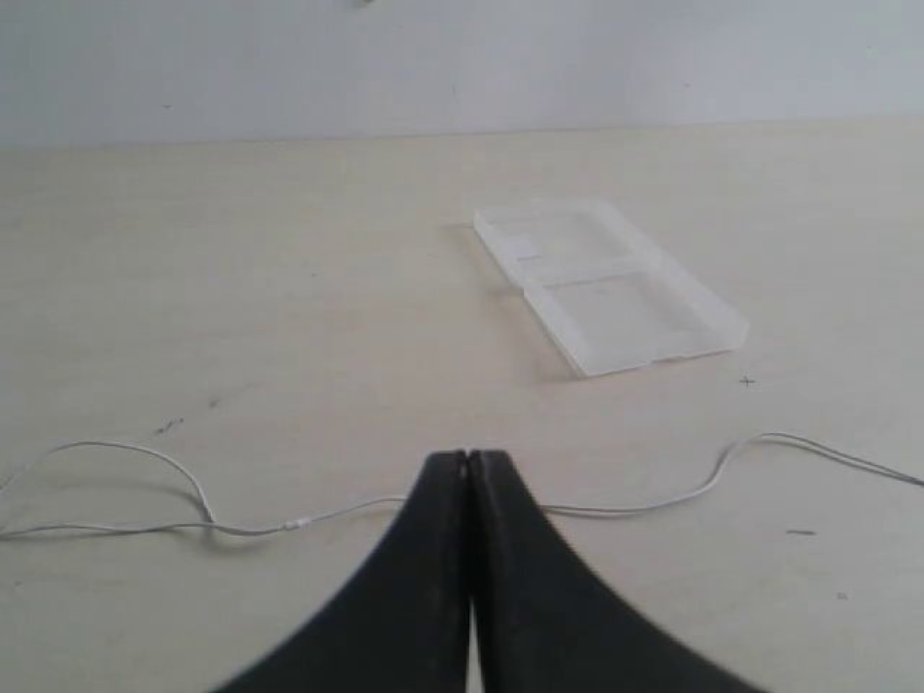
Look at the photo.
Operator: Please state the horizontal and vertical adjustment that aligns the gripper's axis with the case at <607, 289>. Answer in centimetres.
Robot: Go 9.9 cm to the right and 8.3 cm down.
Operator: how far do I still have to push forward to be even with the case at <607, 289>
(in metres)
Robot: 0.361 m ahead.
